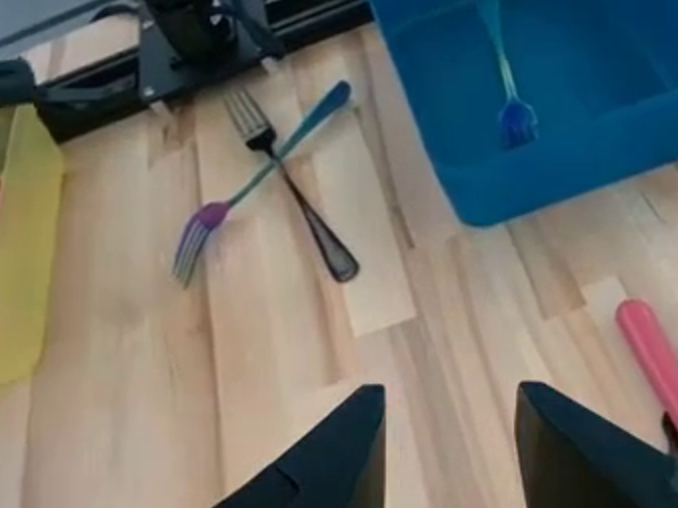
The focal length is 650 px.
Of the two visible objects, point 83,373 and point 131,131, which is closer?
point 83,373

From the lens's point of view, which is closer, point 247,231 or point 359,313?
point 359,313

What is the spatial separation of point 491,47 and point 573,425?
478 millimetres

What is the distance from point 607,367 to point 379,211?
0.189 metres

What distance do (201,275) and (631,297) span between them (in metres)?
0.291

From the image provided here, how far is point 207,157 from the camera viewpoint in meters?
0.551

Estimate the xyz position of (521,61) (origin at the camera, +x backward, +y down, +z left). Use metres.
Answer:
(-0.497, -0.148, -0.140)

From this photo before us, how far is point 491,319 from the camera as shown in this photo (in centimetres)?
37.9

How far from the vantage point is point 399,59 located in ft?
1.768

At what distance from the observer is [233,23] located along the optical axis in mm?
600

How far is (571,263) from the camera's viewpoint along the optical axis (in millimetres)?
383

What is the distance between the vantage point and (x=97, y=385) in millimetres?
448

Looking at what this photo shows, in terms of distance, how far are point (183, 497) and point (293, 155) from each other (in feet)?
0.873

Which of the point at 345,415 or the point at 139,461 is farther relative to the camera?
the point at 139,461

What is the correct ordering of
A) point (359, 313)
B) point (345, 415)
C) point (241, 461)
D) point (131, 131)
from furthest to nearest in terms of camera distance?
point (131, 131), point (359, 313), point (241, 461), point (345, 415)

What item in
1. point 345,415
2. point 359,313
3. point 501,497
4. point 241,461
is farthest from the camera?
point 359,313

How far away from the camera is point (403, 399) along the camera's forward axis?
36.7 centimetres

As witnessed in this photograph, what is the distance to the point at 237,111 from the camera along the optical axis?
0.571m

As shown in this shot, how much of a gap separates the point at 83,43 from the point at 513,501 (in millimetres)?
639

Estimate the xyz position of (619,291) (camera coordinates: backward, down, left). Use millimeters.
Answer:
(-362, 21, -162)

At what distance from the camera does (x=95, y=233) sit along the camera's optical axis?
1.771 feet

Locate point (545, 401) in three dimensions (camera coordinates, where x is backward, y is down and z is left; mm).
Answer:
(-94, 22, -31)

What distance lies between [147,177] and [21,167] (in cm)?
9.3
